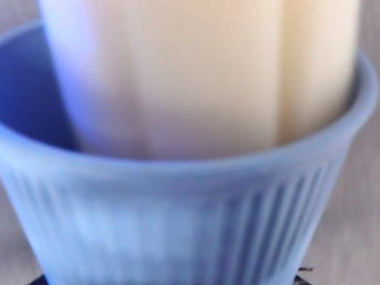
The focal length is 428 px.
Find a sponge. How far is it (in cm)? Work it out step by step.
Location: (193, 55)
Edges: (55, 64), (354, 64)
Size in pixels = 354 - 55 = 299 px
Actual size ≈ 8.2 cm
Depth = focal length * actual size / size in pixels = 428 * 8.2 / 299 = 11.7 cm
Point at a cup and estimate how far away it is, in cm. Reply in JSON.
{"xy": [174, 246], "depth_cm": 7.0}
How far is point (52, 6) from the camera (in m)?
0.122
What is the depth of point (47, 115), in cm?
11.1
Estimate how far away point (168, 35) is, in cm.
10.9
